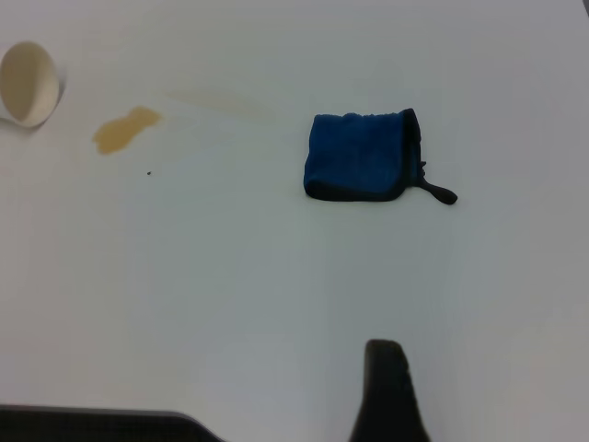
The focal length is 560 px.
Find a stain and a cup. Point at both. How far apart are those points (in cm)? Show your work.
Stain: pixel (115, 133), depth ≈ 62.7 cm
Cup: pixel (29, 83), depth ≈ 65.0 cm
Difference across the image ≈ 12.2 cm
Depth difference = 65.0 − 62.7 = 2.3 cm
Total distance = √(difference across the image² + depth difference²) = √(12.2² + 2.3²) = 12.4 cm
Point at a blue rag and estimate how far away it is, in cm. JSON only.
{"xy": [364, 158], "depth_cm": 58.3}
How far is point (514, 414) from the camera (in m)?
0.452
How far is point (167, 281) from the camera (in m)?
0.527
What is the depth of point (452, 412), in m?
0.455
